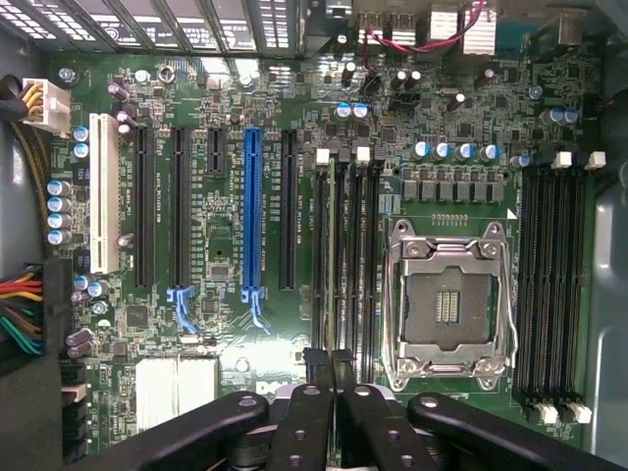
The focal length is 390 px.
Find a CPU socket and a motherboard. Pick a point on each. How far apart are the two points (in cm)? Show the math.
CPU socket: pixel (447, 308), depth: about 23.0 cm
Motherboard: pixel (385, 211), depth: about 22.8 cm
Difference in the image plane: about 6.9 cm
Depth difference = 23.0 - 22.8 = 0.2 cm
Straight-line distance = sqrt(difference in the image plane^2 + depth difference^2) = sqrt(6.9^2 + 0.2^2) = 6.9 cm
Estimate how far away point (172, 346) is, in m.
0.227
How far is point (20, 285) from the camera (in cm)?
18.8
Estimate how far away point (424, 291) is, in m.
0.229
